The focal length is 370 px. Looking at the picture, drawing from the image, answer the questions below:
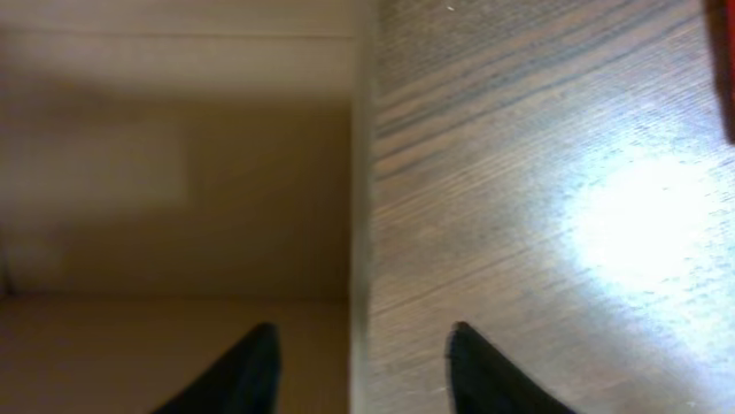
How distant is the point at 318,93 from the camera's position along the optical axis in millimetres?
169

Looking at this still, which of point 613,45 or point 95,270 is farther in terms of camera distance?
point 95,270

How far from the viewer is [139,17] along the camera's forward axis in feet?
0.528

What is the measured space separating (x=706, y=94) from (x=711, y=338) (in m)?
0.139

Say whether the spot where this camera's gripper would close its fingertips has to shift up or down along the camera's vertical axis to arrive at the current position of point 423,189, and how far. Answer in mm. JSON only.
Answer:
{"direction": "up", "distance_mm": 43}

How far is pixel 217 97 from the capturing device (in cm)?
16.9

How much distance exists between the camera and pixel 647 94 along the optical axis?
0.568ft

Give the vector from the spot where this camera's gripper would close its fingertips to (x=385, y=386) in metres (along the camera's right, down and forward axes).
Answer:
(0.011, 0.073, 0.126)

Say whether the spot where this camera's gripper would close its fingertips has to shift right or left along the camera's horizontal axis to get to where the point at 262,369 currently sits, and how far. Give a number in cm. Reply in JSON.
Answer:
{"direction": "left", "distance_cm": 2.2}

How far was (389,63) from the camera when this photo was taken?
0.554ft

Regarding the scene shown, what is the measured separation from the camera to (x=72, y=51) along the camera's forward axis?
164mm

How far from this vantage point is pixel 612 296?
0.204 m

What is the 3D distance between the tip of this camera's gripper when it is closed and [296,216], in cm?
9.9

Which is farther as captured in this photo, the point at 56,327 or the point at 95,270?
the point at 95,270

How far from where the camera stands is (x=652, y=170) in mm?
184

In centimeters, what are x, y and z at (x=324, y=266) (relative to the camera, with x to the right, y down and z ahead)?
(-2.3, 3.0, 19.1)

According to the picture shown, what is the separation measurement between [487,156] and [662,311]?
13.7cm

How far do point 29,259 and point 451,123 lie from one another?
223 millimetres

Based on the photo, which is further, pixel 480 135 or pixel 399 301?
pixel 399 301

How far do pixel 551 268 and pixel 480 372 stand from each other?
0.494 feet

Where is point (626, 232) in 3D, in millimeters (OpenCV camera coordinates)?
(135, 13, 193)

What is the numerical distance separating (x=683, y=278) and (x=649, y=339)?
40 mm

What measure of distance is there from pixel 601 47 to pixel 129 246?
0.245 metres

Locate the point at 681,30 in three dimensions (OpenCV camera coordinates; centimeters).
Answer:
(14.0, -7.9, 16.5)

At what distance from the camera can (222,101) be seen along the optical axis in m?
0.169
